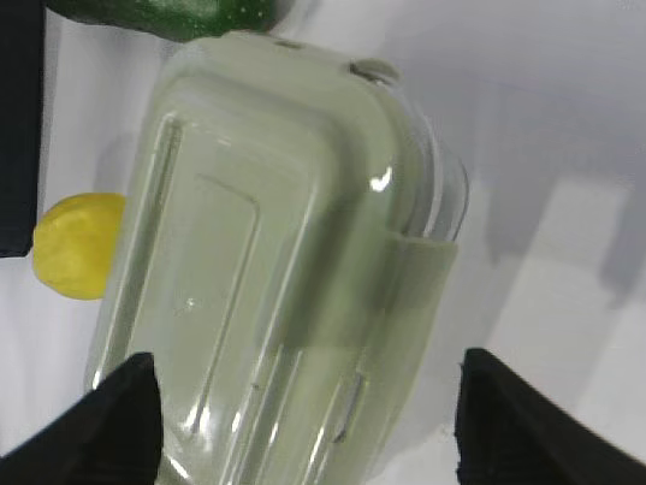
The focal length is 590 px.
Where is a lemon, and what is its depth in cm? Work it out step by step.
Position in the image: (76, 235)
Edges: (61, 293), (85, 194)
Apparent size = sqrt((85 - 61)^2 + (293 - 194)^2) = 102 px
True size ≈ 4.5 cm
Distance = focal length * true size / apparent size = 590 * 4.5 / 102 = 26.0 cm
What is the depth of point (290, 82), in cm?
14.4
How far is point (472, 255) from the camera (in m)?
0.178
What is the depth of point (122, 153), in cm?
30.8
